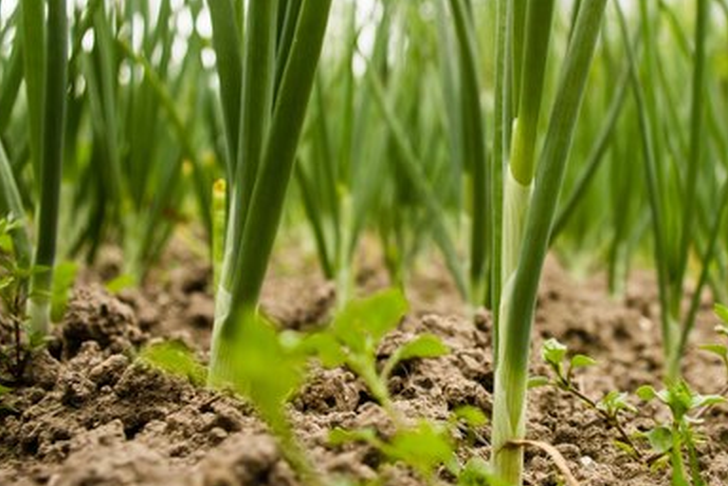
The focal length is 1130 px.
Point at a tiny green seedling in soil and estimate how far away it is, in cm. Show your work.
Location: (366, 342)
Edge pixels: (300, 342), (444, 344)
Size in pixels = √((444 - 300)² + (344 - 342)²) = 144 px
True size ≈ 4.7 cm
Distance from the camera = focal length · true size / size in pixels = 1130 · 4.7 / 144 = 36.9 cm
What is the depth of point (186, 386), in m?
0.48
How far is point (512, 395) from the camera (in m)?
0.45
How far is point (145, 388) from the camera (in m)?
0.47
